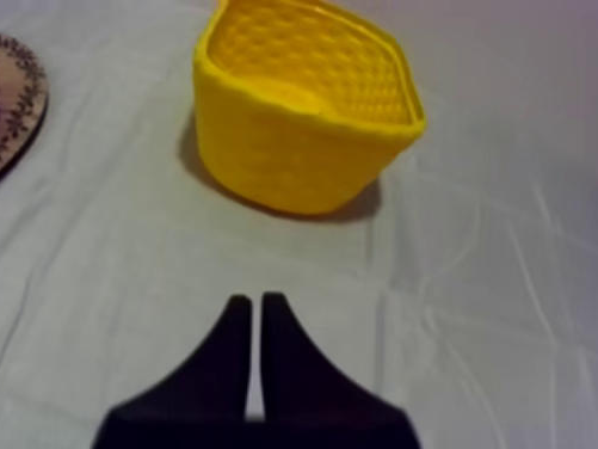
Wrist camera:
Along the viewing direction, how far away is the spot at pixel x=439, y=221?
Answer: I'd estimate 44.3 cm.
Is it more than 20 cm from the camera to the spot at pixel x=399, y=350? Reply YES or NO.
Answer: YES
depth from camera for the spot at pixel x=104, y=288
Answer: Estimated at 28.2 cm.
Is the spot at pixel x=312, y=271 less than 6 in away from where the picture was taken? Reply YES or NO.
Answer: NO
